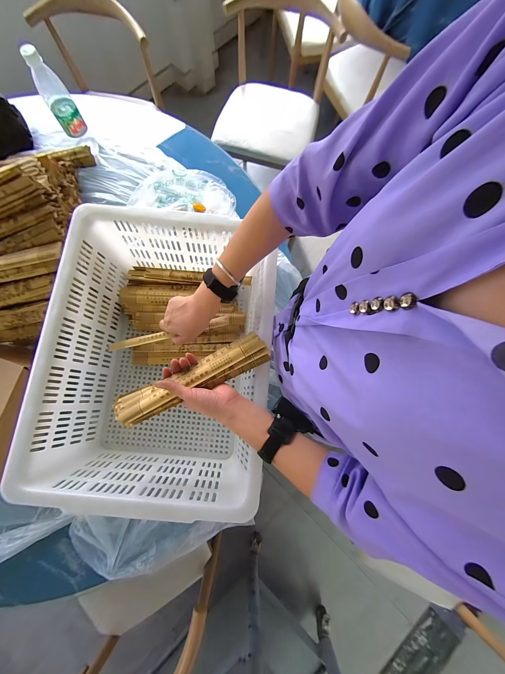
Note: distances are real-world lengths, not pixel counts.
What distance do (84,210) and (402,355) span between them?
0.602 metres

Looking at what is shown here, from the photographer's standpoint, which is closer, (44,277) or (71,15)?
(44,277)

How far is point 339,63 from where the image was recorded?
1.223 metres

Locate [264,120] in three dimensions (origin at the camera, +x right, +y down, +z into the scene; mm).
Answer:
(49, -960, 1163)

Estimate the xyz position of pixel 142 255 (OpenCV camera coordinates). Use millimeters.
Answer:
(-266, -191, 608)

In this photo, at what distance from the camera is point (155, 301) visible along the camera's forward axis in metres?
0.609

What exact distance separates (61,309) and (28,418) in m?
0.196

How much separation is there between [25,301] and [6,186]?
20.8 cm

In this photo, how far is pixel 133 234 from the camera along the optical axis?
549 millimetres

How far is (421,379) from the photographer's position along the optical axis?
0.180m

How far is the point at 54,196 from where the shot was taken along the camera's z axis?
20.84 inches

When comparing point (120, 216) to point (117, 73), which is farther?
point (117, 73)

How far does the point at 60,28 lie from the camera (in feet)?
3.567

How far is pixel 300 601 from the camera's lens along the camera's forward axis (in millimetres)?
1078

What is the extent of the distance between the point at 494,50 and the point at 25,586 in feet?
3.457

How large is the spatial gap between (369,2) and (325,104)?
38.9 cm

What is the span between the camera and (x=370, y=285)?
0.211 metres

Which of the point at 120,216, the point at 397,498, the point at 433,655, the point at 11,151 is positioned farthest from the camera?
the point at 433,655

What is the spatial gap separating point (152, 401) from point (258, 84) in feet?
4.833

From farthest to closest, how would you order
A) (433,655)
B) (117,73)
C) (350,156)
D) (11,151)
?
(117,73) → (433,655) → (11,151) → (350,156)

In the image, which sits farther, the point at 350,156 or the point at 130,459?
the point at 130,459

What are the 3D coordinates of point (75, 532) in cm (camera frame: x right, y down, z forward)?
(-39.6, 43.7, 53.8)

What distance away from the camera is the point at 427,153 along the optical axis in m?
0.186
